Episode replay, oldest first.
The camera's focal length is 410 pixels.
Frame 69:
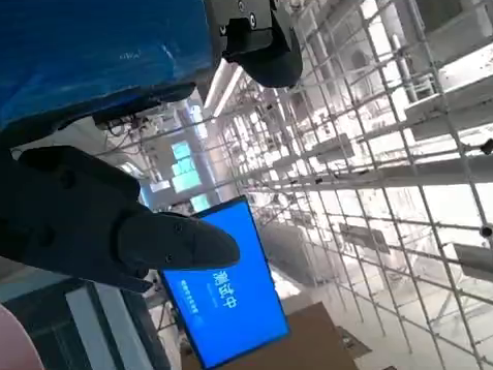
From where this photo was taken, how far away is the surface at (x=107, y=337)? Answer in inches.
About 40.2 inches.

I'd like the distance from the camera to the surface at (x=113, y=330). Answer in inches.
About 40.1 inches.

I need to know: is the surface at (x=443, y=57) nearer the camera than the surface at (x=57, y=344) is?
Nope.

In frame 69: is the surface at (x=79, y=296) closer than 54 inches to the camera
Yep.

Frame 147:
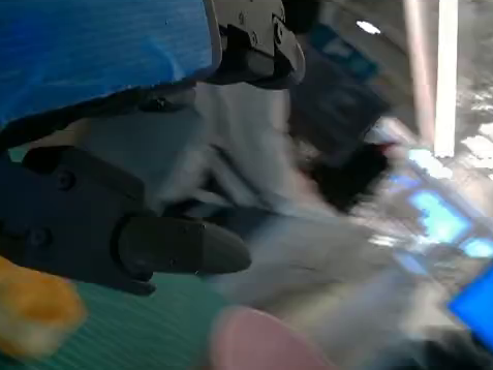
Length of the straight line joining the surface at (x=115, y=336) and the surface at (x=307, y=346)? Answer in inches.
About 7.2 inches.

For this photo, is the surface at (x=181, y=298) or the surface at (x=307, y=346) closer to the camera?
The surface at (x=307, y=346).

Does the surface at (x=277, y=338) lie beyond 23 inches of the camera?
Nope.

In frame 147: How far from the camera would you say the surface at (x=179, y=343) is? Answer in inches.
About 16.6 inches.

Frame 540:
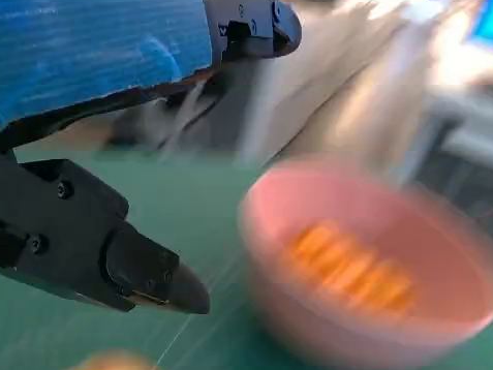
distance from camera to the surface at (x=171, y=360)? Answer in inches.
About 11.6 inches.

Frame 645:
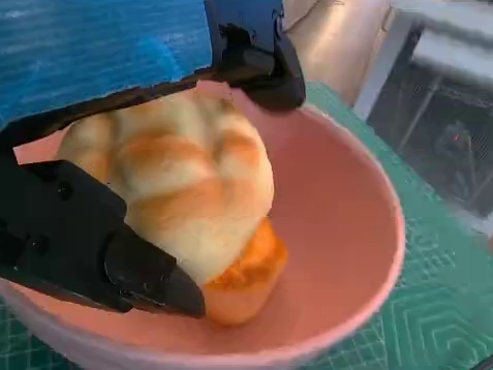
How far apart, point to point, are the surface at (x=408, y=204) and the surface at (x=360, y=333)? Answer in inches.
About 6.8 inches.

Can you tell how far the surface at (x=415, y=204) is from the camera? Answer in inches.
About 15.6 inches.

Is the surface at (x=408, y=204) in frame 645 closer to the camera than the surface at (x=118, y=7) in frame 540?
Nope.

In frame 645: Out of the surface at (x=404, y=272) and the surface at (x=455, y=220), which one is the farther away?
The surface at (x=455, y=220).

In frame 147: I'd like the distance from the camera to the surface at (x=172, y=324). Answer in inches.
About 17.2 inches.

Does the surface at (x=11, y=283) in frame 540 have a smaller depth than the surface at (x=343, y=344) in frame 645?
Nope.

